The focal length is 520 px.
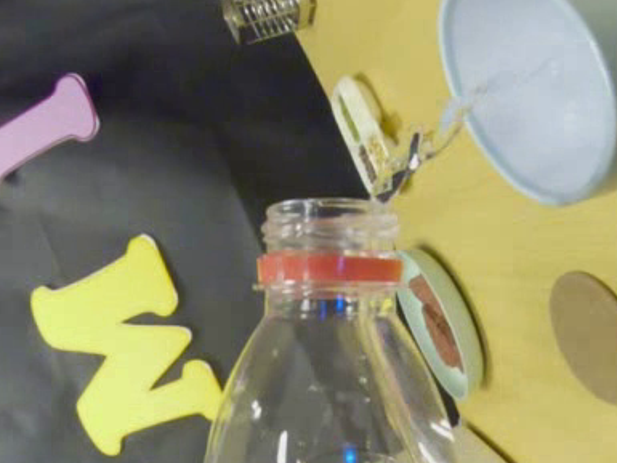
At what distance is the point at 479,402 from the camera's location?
1.854ft

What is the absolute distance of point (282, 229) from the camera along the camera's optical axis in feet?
0.360

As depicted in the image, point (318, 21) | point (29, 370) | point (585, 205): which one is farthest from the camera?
point (29, 370)

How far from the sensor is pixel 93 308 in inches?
31.40

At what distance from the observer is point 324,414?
92 mm

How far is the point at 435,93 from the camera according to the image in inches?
14.79

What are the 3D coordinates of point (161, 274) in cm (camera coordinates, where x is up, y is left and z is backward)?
(-7.4, 23.7, -80.7)

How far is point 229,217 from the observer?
0.832 metres

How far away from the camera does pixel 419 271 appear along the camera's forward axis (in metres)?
0.543

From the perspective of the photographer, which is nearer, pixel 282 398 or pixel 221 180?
pixel 282 398

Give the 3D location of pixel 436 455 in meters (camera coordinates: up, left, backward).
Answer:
(-0.053, -0.027, -0.095)

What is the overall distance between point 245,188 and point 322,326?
0.756m

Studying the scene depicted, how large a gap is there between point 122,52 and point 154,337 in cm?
60.8

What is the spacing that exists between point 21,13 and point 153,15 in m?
0.312

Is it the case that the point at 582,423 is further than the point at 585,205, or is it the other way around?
the point at 582,423

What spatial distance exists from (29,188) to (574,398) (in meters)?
0.889

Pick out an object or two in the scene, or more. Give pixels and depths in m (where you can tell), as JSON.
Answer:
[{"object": "white tag", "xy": [366, 133], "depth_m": 0.537}, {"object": "clear plastic bottle", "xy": [332, 457]}, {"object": "round brown coaster", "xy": [600, 340], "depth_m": 0.279}]

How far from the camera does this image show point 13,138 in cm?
83.8
